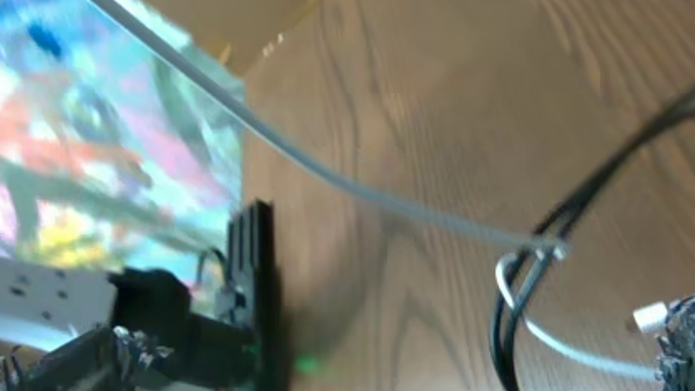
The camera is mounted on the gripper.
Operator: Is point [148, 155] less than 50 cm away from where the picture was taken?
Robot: no
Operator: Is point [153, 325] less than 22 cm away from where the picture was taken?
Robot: no
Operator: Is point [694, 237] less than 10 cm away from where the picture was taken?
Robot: no
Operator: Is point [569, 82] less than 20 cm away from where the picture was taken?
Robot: no
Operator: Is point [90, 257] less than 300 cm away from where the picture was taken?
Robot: yes
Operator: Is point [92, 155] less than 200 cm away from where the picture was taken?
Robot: yes
